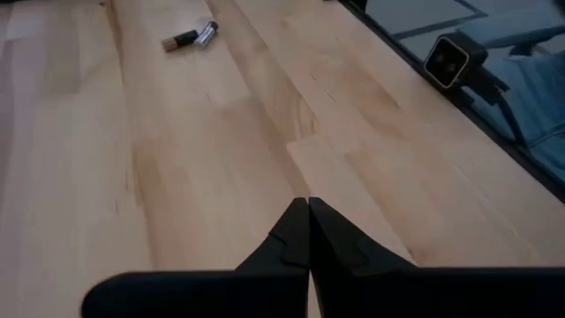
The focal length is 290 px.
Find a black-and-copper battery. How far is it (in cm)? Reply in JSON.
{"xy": [185, 39], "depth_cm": 37.4}
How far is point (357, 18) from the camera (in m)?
0.425
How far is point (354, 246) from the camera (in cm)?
6.7
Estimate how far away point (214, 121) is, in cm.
30.1
